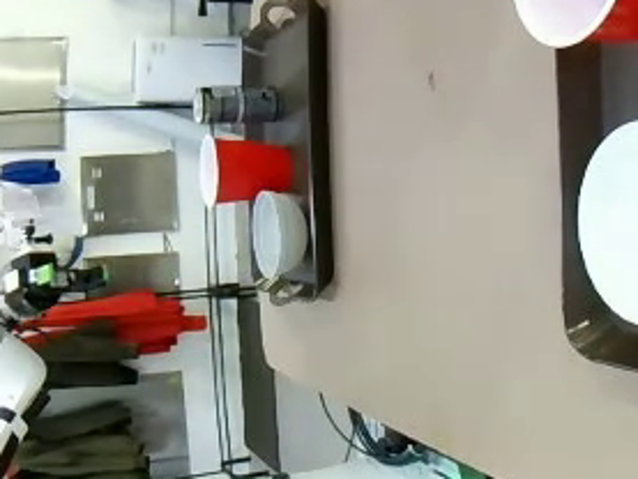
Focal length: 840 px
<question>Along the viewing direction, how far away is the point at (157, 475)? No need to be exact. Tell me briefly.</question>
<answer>The camera is 4.6 metres from the point at (157, 475).</answer>
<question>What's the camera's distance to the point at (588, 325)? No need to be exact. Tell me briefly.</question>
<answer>Looks like 0.5 metres.</answer>
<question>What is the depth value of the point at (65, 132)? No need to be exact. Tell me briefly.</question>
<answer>The camera is 4.7 metres from the point at (65, 132).</answer>
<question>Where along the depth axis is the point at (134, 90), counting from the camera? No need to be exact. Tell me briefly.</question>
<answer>4.7 metres, roughly.</answer>
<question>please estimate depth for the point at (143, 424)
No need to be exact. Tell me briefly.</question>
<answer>4.6 metres from the camera.</answer>
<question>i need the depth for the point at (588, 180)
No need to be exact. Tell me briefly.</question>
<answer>Approximately 0.5 metres.</answer>
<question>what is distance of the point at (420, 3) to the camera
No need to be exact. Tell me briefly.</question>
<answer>0.8 metres.</answer>
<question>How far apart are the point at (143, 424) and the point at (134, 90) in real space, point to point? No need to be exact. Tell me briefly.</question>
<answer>approx 1.9 metres</answer>
